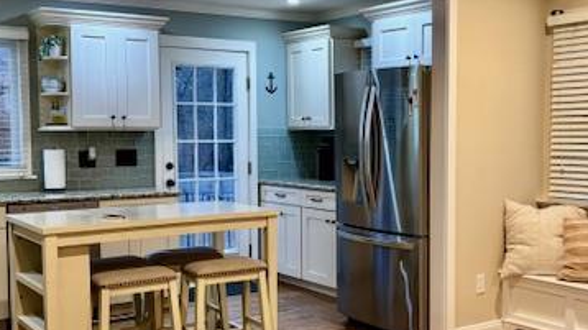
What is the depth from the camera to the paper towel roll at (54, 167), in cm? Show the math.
Edges: (53, 148), (55, 190)
Physical span across the line of sight ≈ 31.5 cm
Apparent span = sqrt((55 - 53)^2 + (190 - 148)^2) = 42 px
Focal length ≈ 770 px
Distance from the camera = focal length * physical span / apparent span = 770 * 31.5 / 42 = 577.5 cm
